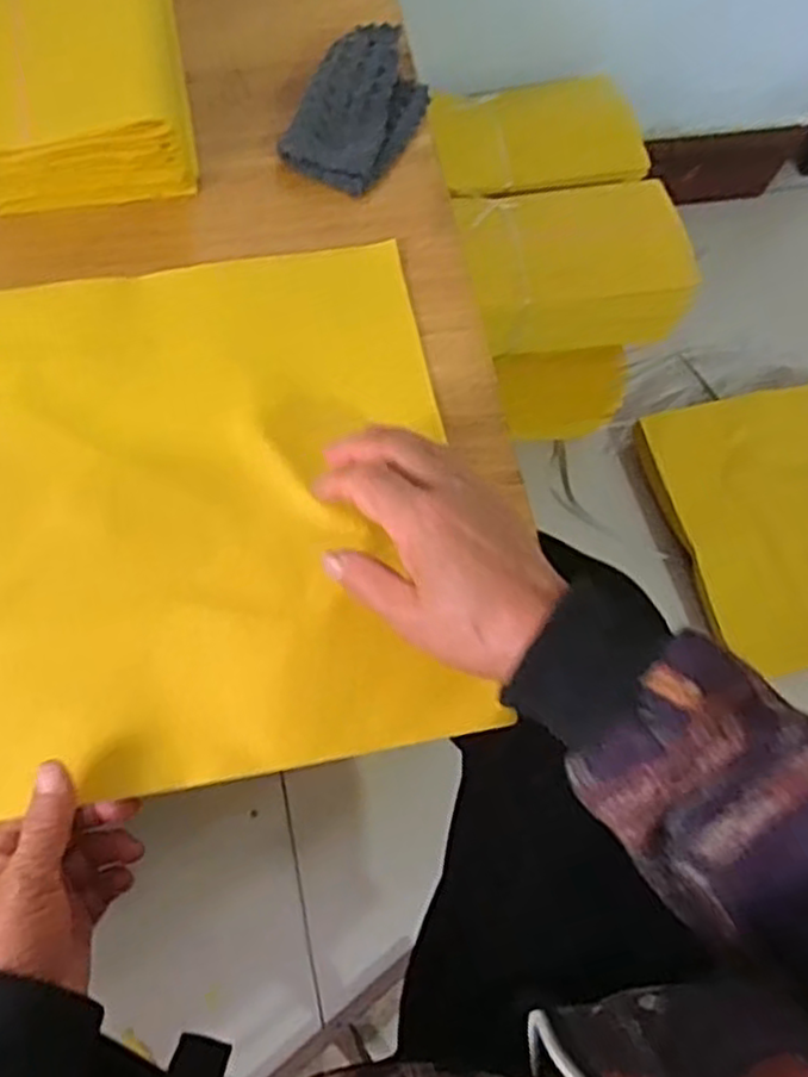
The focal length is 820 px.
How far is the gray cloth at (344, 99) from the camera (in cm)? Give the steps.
Edge pixels: (400, 26), (319, 182)
Real size ≈ 11.5 cm
Size in the image = √((400 − 319)² + (182 − 26)²) = 176 px
Depth = focal length × real size ÷ size in the image = 820 × 11.5 ÷ 176 = 53.6 cm
